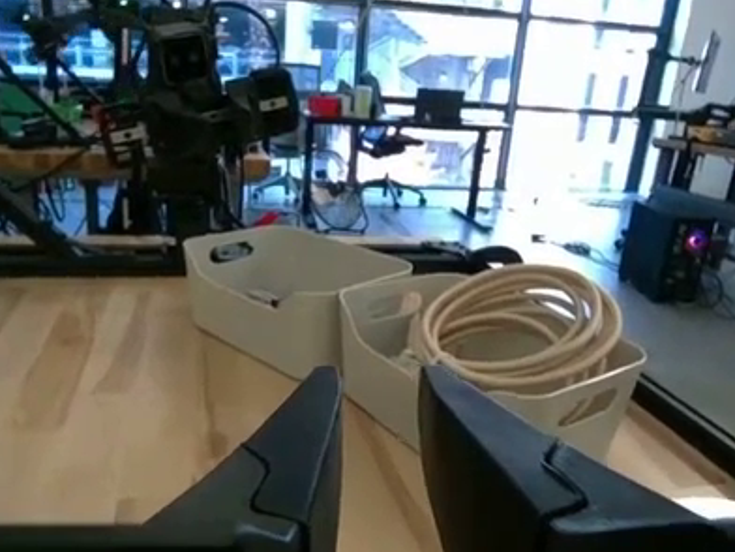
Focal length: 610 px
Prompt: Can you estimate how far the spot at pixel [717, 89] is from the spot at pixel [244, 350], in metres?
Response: 4.46

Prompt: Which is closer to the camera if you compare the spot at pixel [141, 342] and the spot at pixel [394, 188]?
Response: spot at pixel [141, 342]

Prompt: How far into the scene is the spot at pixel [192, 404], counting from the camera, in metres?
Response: 0.45

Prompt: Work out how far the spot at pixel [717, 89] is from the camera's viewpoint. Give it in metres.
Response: 4.09

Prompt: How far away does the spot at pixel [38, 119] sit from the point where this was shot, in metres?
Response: 1.84

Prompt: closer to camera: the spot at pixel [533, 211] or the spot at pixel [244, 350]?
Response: spot at pixel [244, 350]

